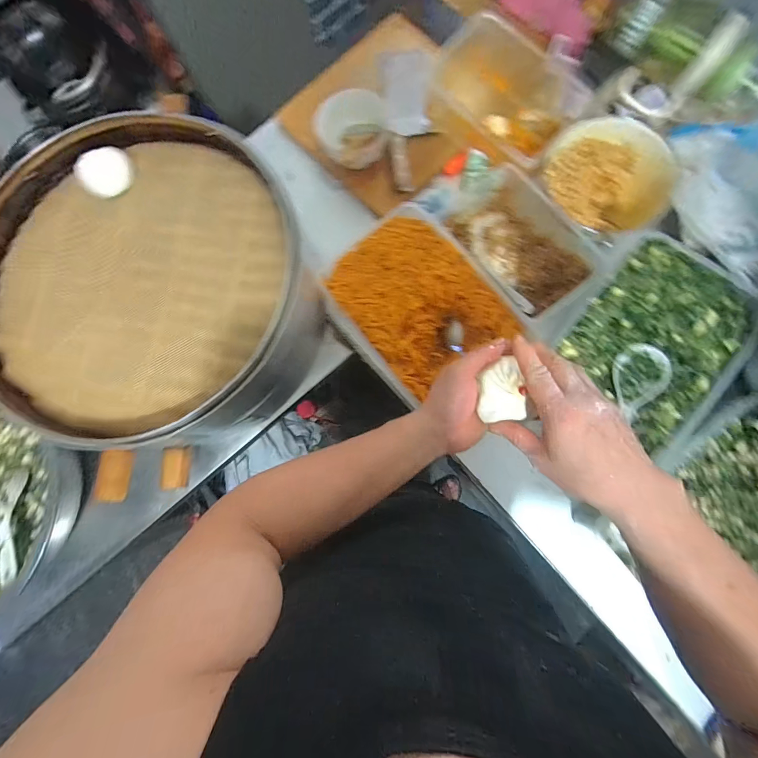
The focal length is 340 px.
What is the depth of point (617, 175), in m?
0.523
